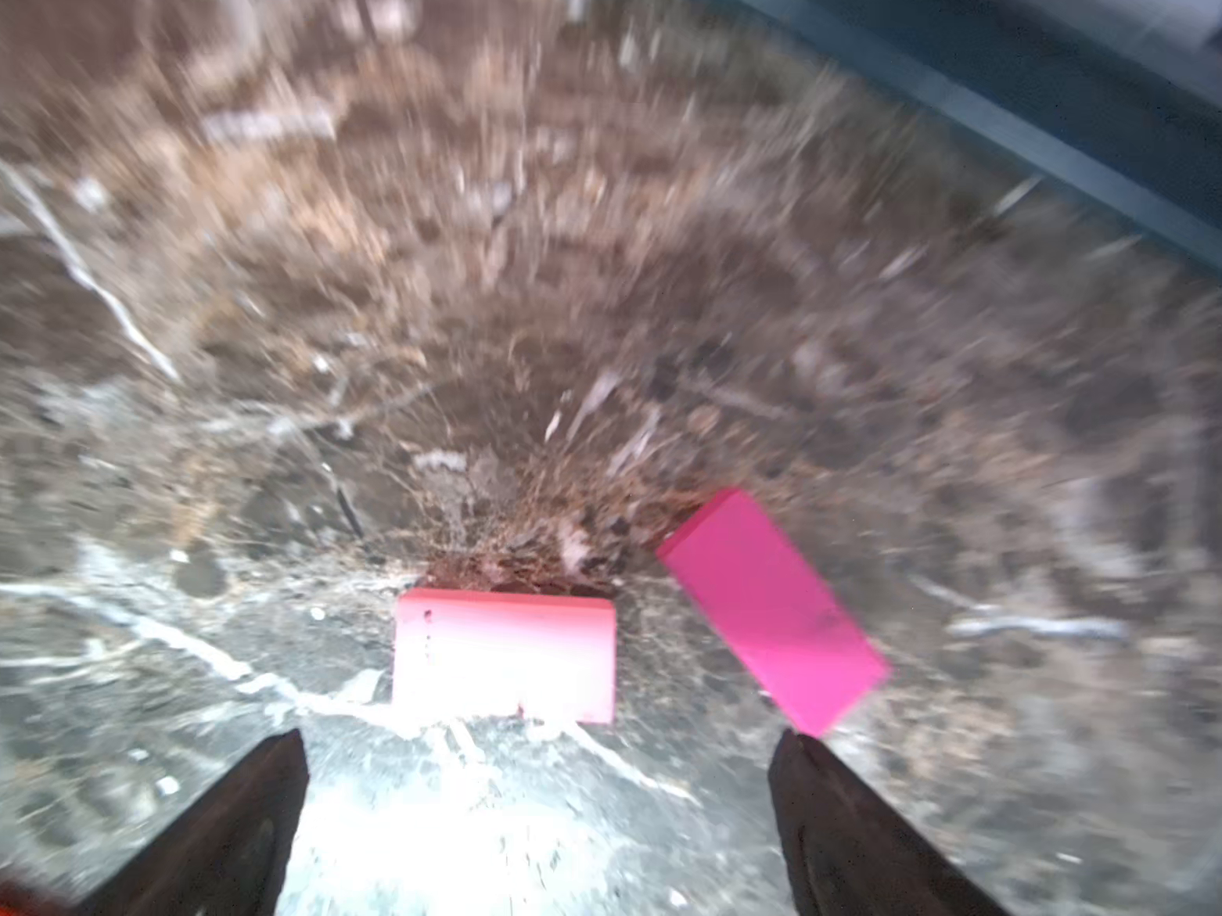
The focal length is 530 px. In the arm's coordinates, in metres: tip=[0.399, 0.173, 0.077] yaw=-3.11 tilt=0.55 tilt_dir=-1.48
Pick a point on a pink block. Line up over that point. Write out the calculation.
Pink block: pixel (504, 655)
Where the gripper would land: (543, 677)
Offset right in the image: about -0.011 m
Offset up in the image: about 0.005 m
Image right, in the arm's axes = (cos(yaw), sin(yaw)) = (cos(-3.11), sin(-3.11)) = (-1.000, -0.032)
Image up, in the arm's axes = (-sin(yaw), cos(yaw)) = (0.032, -1.000)
Move = offset right * image right + offset up * image up = -0.011 * (-1.000, -0.032) + 0.005 * (0.032, -1.000) = (0.011, -0.005) m
Target = tip + move = (0.399, 0.173) + (0.011, -0.005) = (0.410, 0.168) m
Length of the move = sqrt(0.011^2 + (-0.005)^2) = 0.012 m
Lined up to begin with (within 0.02 m)? 0.012 < 0.02, so yes
